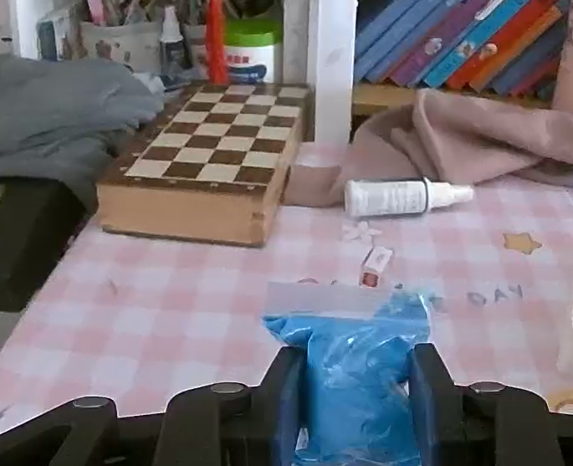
the surface at (484, 263) depth = 50.6 cm
range to the surface at (125, 243) = 53.1 cm
the surface at (217, 379) vs the surface at (7, 161) nearer = the surface at (217, 379)
distance from the surface at (125, 243) to the surface at (217, 379) = 18.3 cm
the surface at (434, 58) observed depth = 73.4 cm
direct distance the surface at (57, 98)–the surface at (434, 58) = 44.5 cm
the surface at (217, 364) depth estimate = 41.0 cm
